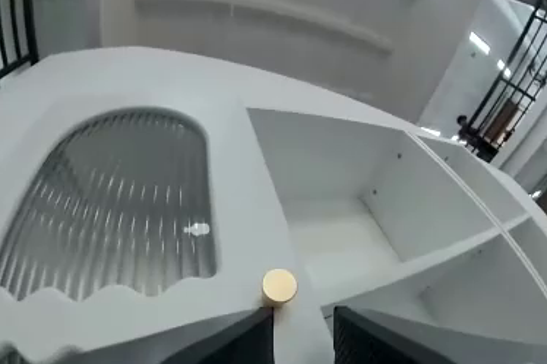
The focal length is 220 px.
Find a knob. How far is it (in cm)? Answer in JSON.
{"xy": [278, 287], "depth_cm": 12.1}
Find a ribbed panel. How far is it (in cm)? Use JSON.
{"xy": [116, 206], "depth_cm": 14.3}
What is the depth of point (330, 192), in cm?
56.9
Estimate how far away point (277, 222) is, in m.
0.171
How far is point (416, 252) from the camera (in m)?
0.481
